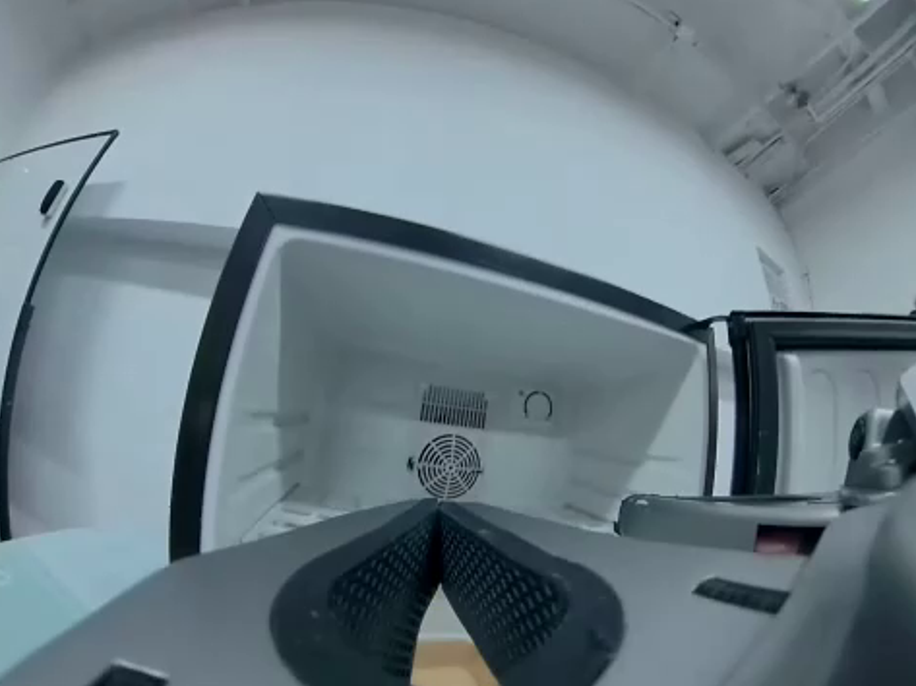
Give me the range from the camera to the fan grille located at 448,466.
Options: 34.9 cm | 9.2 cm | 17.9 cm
34.9 cm

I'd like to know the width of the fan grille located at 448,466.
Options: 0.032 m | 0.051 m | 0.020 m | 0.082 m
0.082 m

